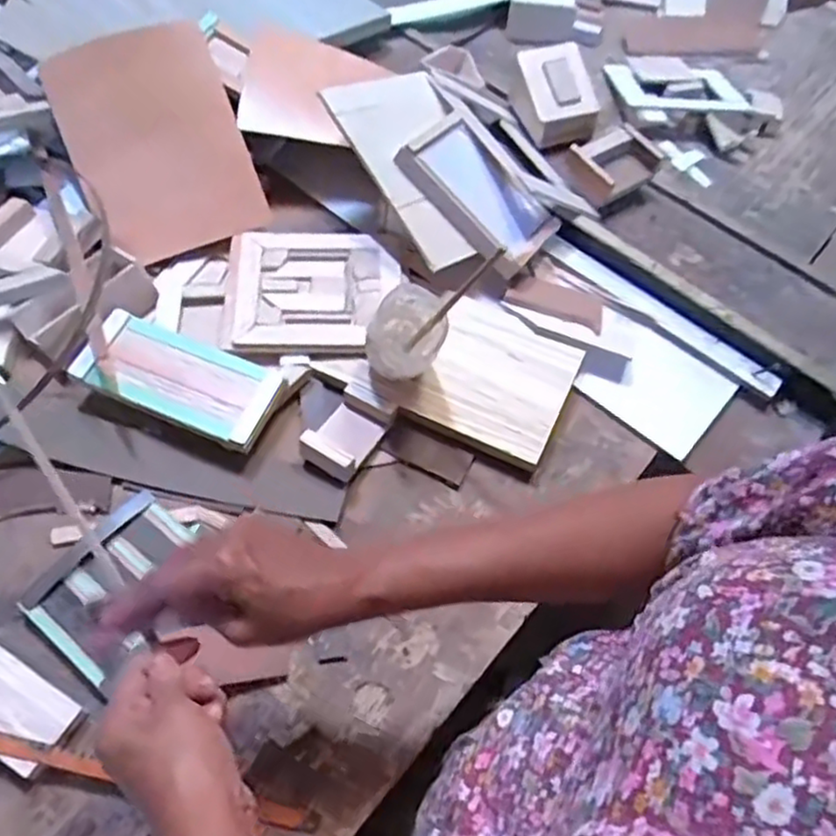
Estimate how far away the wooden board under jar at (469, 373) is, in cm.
65.8
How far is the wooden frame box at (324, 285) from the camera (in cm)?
68.1
